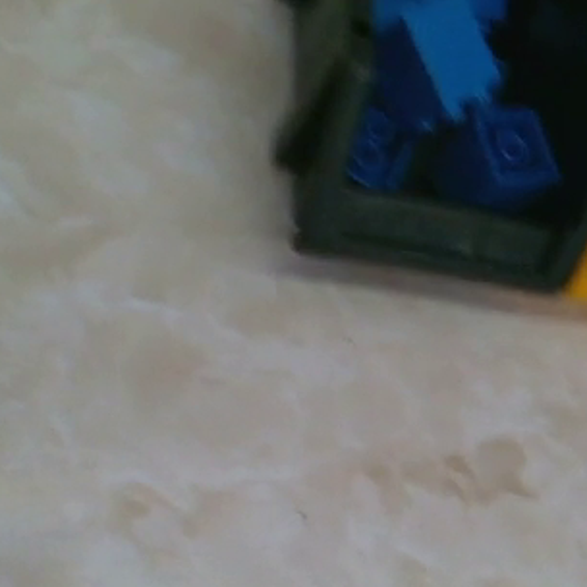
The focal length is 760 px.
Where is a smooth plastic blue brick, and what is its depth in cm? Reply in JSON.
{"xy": [437, 66], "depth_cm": 28.5}
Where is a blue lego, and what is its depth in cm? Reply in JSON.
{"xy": [497, 163], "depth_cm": 30.9}
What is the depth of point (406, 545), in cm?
29.0
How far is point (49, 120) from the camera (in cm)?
29.0
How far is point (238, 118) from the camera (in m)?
0.32
